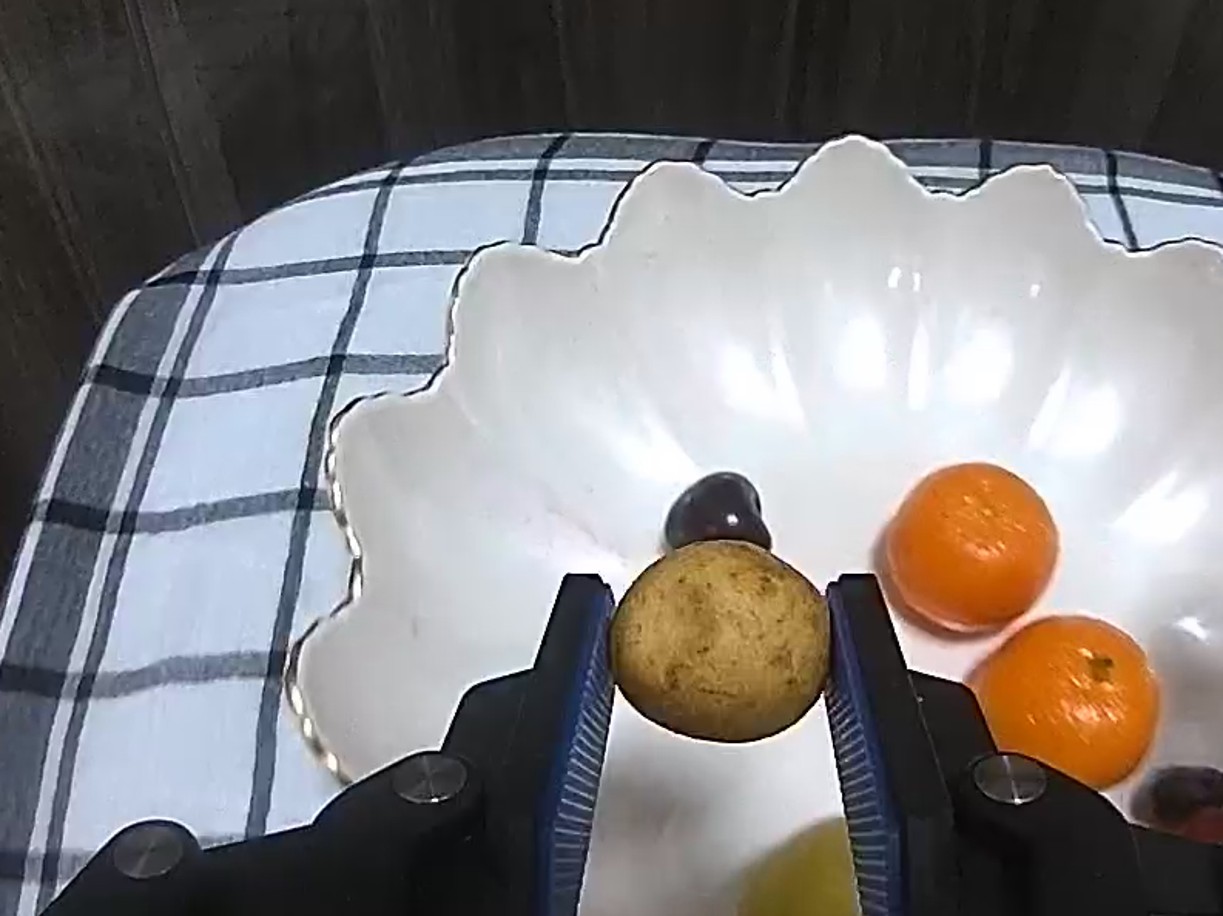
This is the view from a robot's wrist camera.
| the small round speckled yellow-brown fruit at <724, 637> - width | 0.03 m. |
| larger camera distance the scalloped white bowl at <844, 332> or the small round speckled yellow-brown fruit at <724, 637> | The scalloped white bowl. |
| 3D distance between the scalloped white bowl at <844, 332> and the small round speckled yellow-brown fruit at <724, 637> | 0.19 m. |
